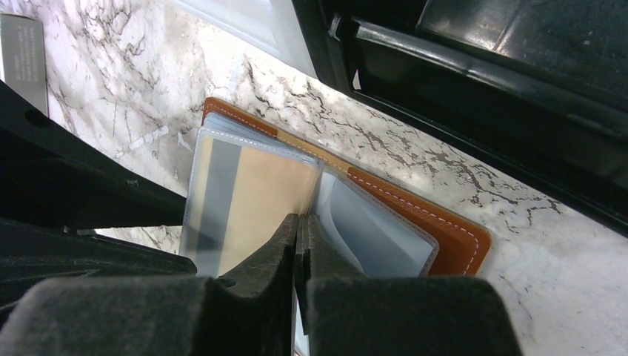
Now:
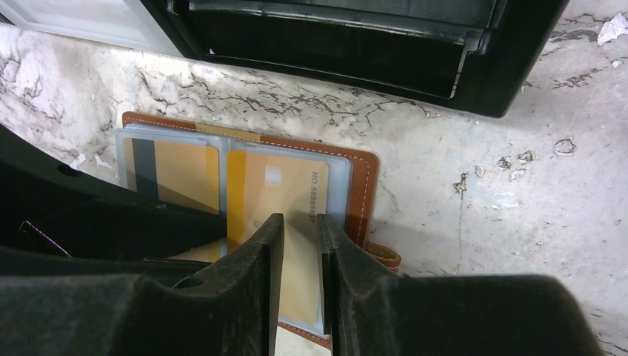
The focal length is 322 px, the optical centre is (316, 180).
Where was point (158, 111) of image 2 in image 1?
[256, 111]
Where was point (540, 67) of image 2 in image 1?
out of view
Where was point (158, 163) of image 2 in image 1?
[244, 172]
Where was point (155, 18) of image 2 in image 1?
[304, 32]
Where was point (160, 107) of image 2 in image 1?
[260, 108]
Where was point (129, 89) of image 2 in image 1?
[231, 77]
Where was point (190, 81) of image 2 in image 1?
[304, 90]
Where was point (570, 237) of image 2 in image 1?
out of view
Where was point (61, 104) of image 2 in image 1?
[157, 70]
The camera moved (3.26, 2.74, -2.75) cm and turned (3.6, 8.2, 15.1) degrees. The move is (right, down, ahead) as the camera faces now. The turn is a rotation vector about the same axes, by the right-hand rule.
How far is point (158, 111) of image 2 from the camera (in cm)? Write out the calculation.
In image 1: (256, 111)
Lens distortion: small
With the camera's turn undone = (256, 111) rotated by (-3.6, -8.2, -15.1) degrees = (194, 154)
Shift in y = 154 − 111 = 43 px
Pixels from centre = 154 − 180 = -26 px
Depth = (focal length × move down − pixels from centre × move ahead) ÷ shift = (322 × 2.74 − (-26) × (-2.75)) ÷ 43 = (882.28 − 71.5) ÷ 43 = 810.78 ÷ 43 = 18.9 cm
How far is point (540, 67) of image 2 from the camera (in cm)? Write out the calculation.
In image 1: out of view, so can't triangulate
Depth by eye ≈ 10.8 cm
